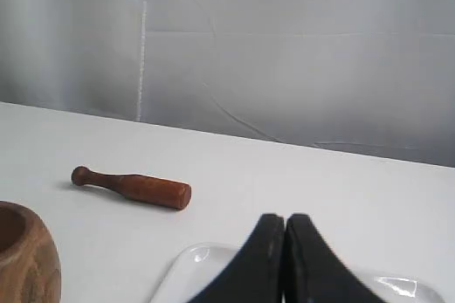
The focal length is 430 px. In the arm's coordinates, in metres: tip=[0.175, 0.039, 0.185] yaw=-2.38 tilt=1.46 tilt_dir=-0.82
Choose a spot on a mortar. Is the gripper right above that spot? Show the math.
Mortar: pixel (22, 286)
Going straight down, the gripper lands: below the image
Offset right in the image ~ -0.141 m
Offset up in the image ~ 0.100 m
Image right, in the arm's axes = (cos(yaw), sin(yaw)) = (cos(-2.38), sin(-2.38)) = (-0.724, -0.690)
Image up, in the arm's axes = (-sin(yaw), cos(yaw)) = (0.690, -0.724)
Move = offset right * image right + offset up * image up = -0.141 * (-0.724, -0.690) + 0.100 * (0.690, -0.724) = (0.171, 0.025) m
Goal = tip + move = (0.175, 0.039) + (0.171, 0.025) = (0.346, 0.064) m
Length of the move = sqrt(0.171**2 + 0.025**2) = 0.173 m
Lined up (within 0.02 m)? 0.173 >= 0.02, so no
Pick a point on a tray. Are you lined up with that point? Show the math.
Tray: pixel (196, 264)
Going straight down, the gripper lands: below the image
Offset right in the image ~ -0.060 m
Offset up in the image ~ 0.240 m
Image right, in the arm's axes = (cos(yaw), sin(yaw)) = (cos(-2.38), sin(-2.38)) = (-0.724, -0.690)
Image up, in the arm's axes = (-sin(yaw), cos(yaw)) = (0.690, -0.724)
Move = offset right * image right + offset up * image up = -0.060 * (-0.724, -0.690) + 0.240 * (0.690, -0.724) = (0.209, -0.132) m
Goal = tip + move = (0.175, 0.039) + (0.209, -0.132) = (0.384, -0.093) m
Length of the move = sqrt(0.209**2 + (-0.132)**2) = 0.247 m
Lined up (within 0.02 m)? 0.247 >= 0.02, so no
